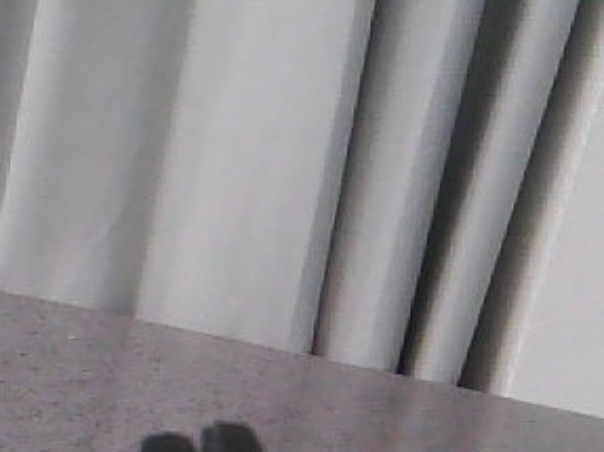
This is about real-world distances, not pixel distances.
distance the spot at pixel (363, 38) to the spot at pixel (594, 1) = 16.4 cm.
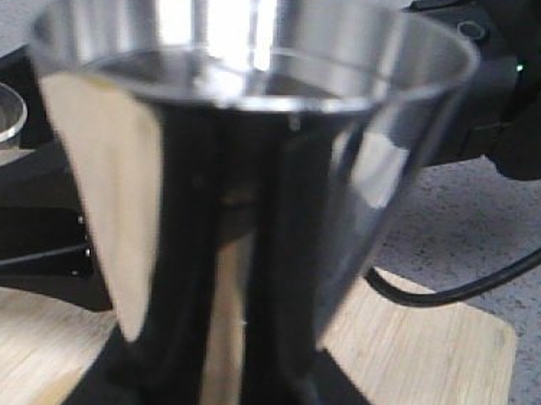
distance the spot at pixel (407, 10) to the spot at pixel (403, 189) = 20.4 cm.
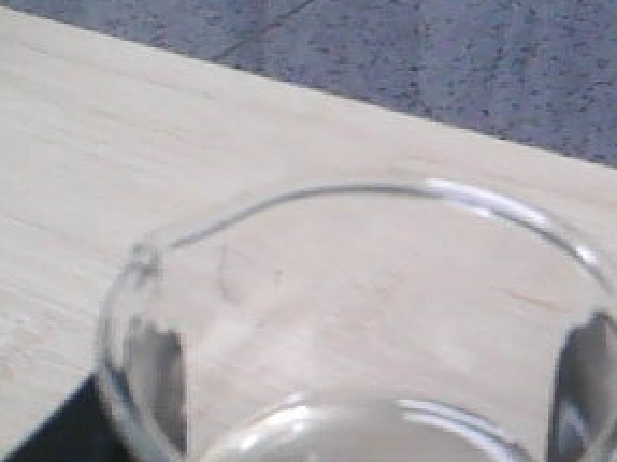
distance the spot at pixel (216, 329) to the spot at pixel (78, 252) = 9.8 cm.
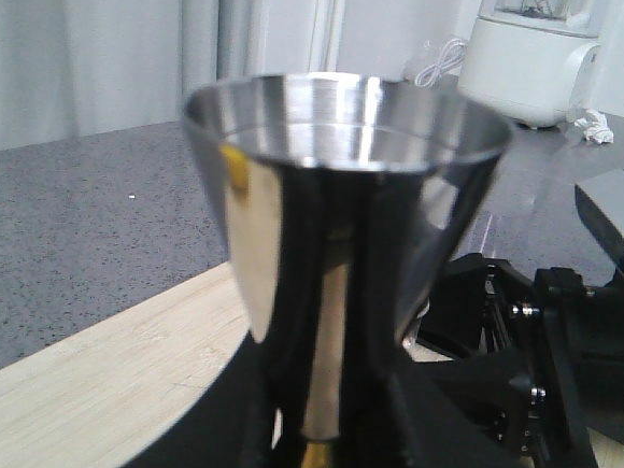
distance the spot at pixel (33, 68) to the spot at pixel (563, 105) = 78.6 cm.
